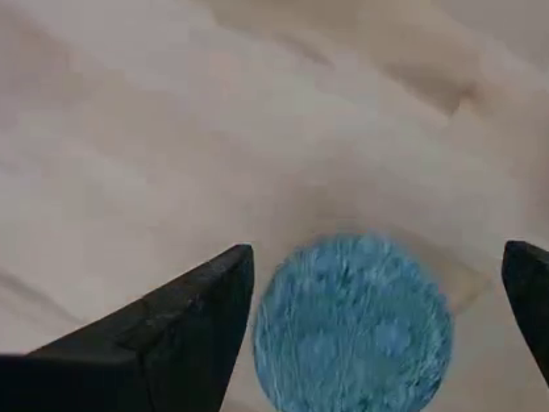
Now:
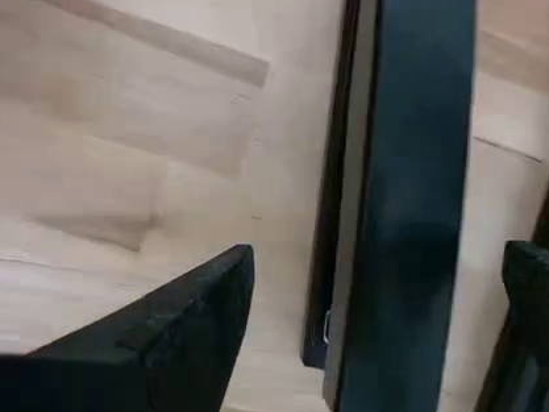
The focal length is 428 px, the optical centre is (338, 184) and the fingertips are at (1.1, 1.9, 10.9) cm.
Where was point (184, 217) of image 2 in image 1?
[494, 94]
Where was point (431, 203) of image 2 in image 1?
out of view
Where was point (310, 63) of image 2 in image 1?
out of view
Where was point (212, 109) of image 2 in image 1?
[533, 8]
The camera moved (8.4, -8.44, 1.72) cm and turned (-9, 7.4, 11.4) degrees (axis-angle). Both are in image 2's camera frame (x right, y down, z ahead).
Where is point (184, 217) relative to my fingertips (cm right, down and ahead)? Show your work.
Same point in image 1: (494, 94)
Lens distortion: small
Without the rotation = (494, 94) rotated by (9, -7.4, -11.4) degrees = (413, 1)
Disparity in x = 413 − 184 = 229 px
Pixels from centre = 413 − 338 = 75 px
Depth = (focal length × move right − pixels from centre × move ahead) / disparity = (428 × 8.4 − 75 × 1.72) / 229 = (3595.2 − 129) / 229 = 3466.2 / 229 = 15.1 cm
Right of the camera = (x − centre x) × depth / focal length = (184 − 338) × 15.1 / 428 = -5.4 cm
Down from the camera = (y − centre y) × depth / focal length = (217 − 184) × 15.1 / 428 = 1.2 cm
Offset = (right, down, depth) − fingertips = (-5.4, 1.2, 15.1) − (1.1, 1.9, 10.9) = (-6.5, -0.7, 4.2) cm
Between the fingers? no
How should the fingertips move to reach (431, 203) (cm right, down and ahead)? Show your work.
Same point in image 1: out of view, so can't triangulate
Depth by eye ≈ 10.9 cm
Right of the camera = (x − centre x) × depth / focal length = (431 − 338) × 10.9 / 428 = 2.4 cm
Down from the camera = (y − centre y) × depth / focal length = (203 − 184) × 10.9 / 428 = 0.5 cm
Offset = (right, down, depth) − fingertips = (2.4, 0.5, 10.9) − (1.1, 1.9, 10.9) = (1.3, -1.4, 0.0) cm
Between the fingers? maybe
